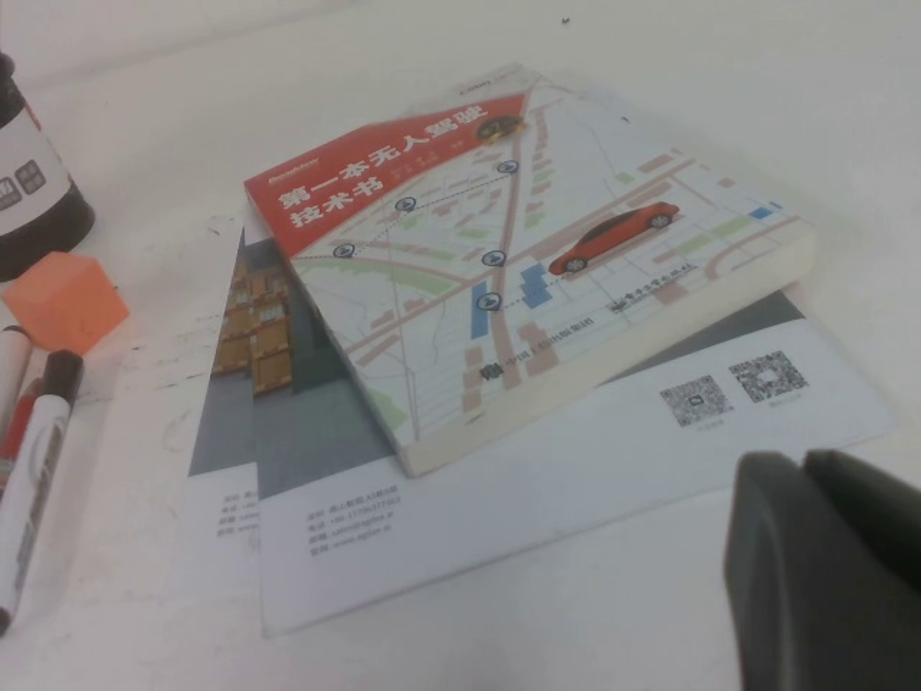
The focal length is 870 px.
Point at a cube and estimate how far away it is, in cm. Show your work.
Pixel: (65, 303)
Edge pixels: (36, 263), (97, 342)
Apparent size = sqrt((97 - 36)**2 + (342 - 263)**2) = 100 px
Physical size ~ 4.8 cm
Distance = focal length * physical size / apparent size = 870 * 4.8 / 100 = 41.8 cm
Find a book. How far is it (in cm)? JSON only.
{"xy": [497, 248], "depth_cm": 39.3}
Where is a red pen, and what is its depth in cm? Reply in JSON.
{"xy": [23, 409], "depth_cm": 39.8}
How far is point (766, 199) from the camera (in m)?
0.374
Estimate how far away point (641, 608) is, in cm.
25.8
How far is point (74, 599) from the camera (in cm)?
31.6
